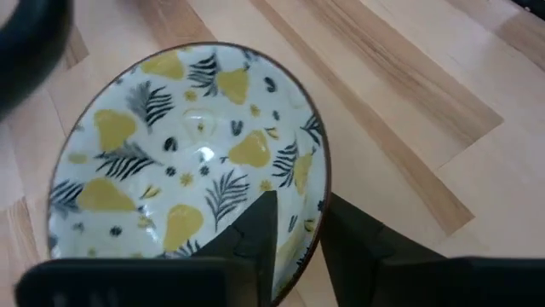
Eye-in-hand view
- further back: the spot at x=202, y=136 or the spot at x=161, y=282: spot at x=202, y=136
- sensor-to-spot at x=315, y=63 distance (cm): 16.6
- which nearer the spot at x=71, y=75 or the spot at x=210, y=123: spot at x=210, y=123
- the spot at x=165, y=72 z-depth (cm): 12.5
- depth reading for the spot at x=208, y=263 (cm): 3.5
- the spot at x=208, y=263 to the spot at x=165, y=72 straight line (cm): 11.2
